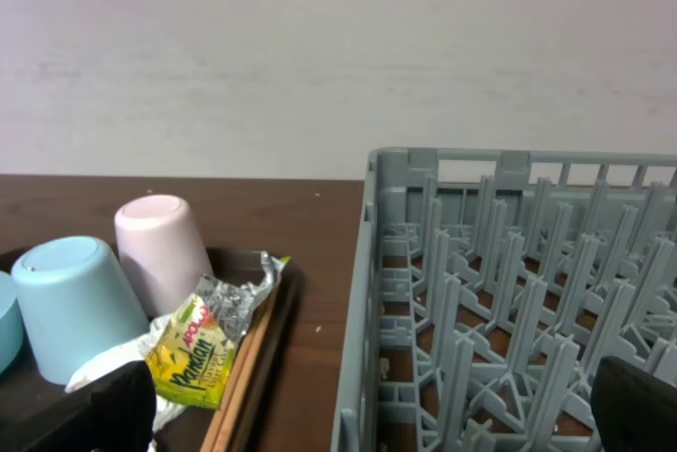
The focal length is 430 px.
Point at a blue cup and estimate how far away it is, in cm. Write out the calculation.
Location: (81, 312)
Edge pixels: (41, 245), (97, 353)
Size in the image = √((97 − 41)² + (353 − 245)²) = 122 px
Real size ≈ 8.3 cm
Depth = focal length × real size / size in the image = 430 × 8.3 / 122 = 29.3 cm
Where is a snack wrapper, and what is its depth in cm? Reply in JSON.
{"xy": [192, 355], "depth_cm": 29.9}
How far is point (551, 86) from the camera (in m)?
0.55
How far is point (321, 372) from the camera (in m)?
0.32
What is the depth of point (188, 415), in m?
0.28
